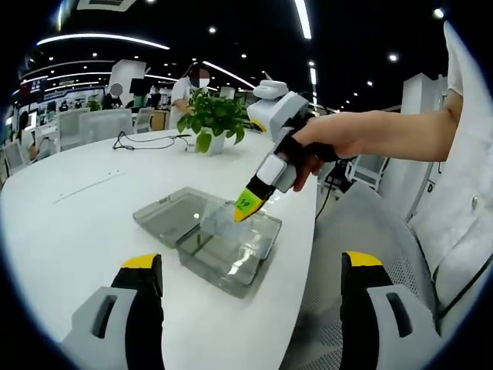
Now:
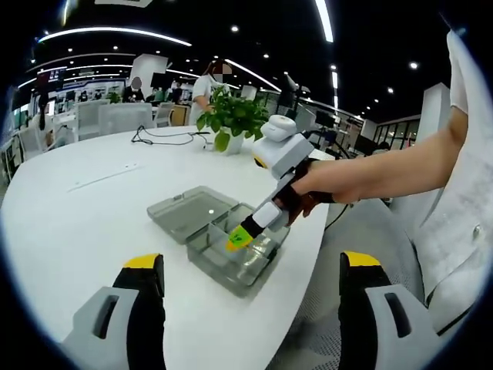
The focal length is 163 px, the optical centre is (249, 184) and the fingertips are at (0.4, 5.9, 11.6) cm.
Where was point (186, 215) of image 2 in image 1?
[173, 218]
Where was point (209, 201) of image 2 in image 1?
[196, 202]
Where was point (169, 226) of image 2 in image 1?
[157, 230]
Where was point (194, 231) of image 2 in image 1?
[184, 233]
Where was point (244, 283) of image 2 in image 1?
[242, 282]
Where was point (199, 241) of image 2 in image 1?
[190, 243]
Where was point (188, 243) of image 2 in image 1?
[178, 246]
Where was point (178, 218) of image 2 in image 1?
[165, 222]
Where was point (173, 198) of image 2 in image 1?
[159, 201]
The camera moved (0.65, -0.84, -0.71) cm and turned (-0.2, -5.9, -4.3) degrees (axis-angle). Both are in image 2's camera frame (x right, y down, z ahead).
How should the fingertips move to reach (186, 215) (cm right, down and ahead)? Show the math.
In image 1: (173, 218)
Lens distortion: small
Corrected for the turn = (173, 218) rotated by (0.2, 5.9, 4.3) degrees = (190, 211)
Parallax in x = 190 - 186 = 4 px, too small to triangulate
Depth ≈ 28.8 cm
Right of the camera ≈ -12.1 cm
Down from the camera ≈ 6.0 cm
Offset = (right, down, depth) - fingertips = (-12.1, 6.0, 28.8) - (0.4, 5.9, 11.6) = (-12.5, 0.1, 17.2) cm
Would the fingertips close on that exact spot? no
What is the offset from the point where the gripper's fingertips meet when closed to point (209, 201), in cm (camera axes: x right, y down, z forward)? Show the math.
In image 1: (196, 202)
Lens distortion: small
Corrected for the turn = (196, 202) rotated by (0.2, 5.9, 4.3) degrees = (213, 198)
Parallax in x = 213 - 209 = 4 px, too small to triangulate
Depth ≈ 35.1 cm
Right of the camera ≈ -8.8 cm
Down from the camera ≈ 3.9 cm
Offset = (right, down, depth) - fingertips = (-8.8, 3.9, 35.1) - (0.4, 5.9, 11.6) = (-9.2, -2.0, 23.5) cm
Would the fingertips close on that exact spot? no
